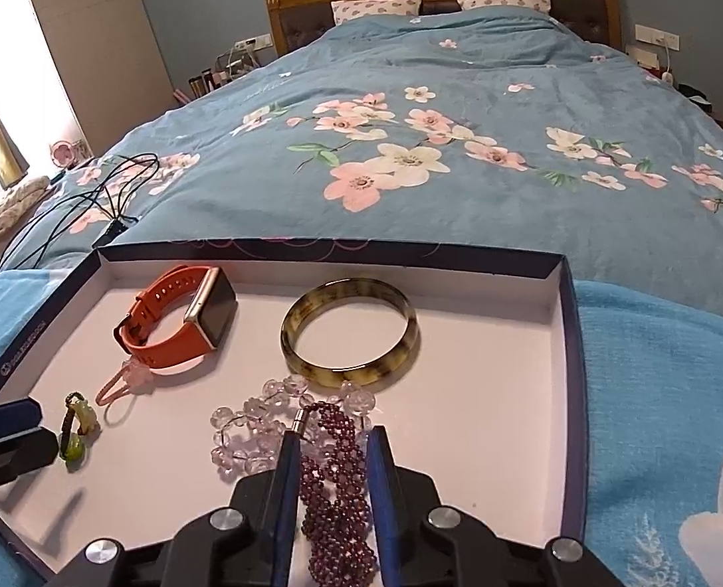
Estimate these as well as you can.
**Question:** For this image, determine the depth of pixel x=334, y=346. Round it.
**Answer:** 18 centimeters.

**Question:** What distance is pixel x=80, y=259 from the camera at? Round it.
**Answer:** 56 centimeters.

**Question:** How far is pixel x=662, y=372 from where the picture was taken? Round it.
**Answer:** 14 centimeters.

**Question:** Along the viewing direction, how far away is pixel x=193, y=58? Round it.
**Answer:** 226 centimeters.

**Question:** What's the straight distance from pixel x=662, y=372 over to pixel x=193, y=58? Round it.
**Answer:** 295 centimeters.

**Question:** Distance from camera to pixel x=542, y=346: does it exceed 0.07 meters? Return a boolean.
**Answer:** True

